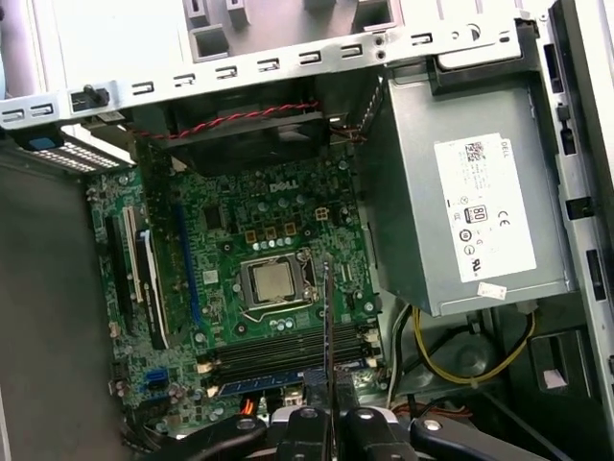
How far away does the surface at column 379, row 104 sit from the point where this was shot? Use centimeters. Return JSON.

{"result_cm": 23.6}

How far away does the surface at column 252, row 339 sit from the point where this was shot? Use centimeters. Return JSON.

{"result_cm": 34.5}

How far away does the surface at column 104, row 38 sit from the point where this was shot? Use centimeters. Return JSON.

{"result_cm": 37.0}

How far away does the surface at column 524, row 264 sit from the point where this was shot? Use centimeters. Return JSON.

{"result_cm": 20.7}

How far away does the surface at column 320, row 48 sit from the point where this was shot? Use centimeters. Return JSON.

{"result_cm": 19.6}

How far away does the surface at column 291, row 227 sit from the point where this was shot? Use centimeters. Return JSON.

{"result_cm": 34.7}

